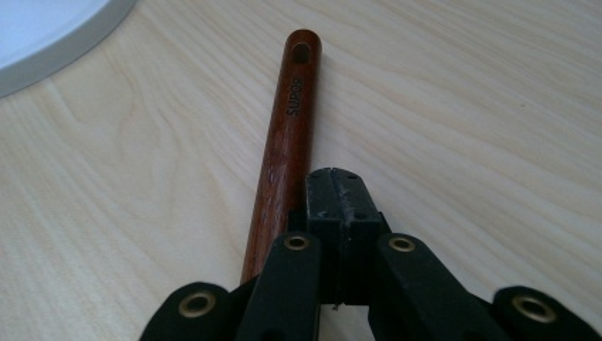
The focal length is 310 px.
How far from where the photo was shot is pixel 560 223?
116mm

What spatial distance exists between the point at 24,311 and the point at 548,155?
0.679 ft

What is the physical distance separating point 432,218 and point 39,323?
5.50 inches

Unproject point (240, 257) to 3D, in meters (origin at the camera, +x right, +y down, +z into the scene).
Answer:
(-0.021, 0.030, 0.107)

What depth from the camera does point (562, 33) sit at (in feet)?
0.565

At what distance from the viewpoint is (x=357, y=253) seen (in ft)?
0.237

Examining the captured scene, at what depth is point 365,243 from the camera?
7.2 centimetres

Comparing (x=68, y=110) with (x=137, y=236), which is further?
(x=68, y=110)

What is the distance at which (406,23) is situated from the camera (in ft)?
0.580

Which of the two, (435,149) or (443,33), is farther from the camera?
(443,33)

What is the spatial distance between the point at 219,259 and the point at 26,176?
0.300 ft

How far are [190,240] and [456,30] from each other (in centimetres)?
17.7

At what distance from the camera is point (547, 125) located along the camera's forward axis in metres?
0.140

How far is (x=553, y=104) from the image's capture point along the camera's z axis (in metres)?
0.146

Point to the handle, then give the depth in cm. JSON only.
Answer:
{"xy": [287, 149], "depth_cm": 9.9}

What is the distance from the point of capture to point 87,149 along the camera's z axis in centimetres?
13.4

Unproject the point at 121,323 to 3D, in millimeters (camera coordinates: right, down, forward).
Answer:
(-58, 50, 99)
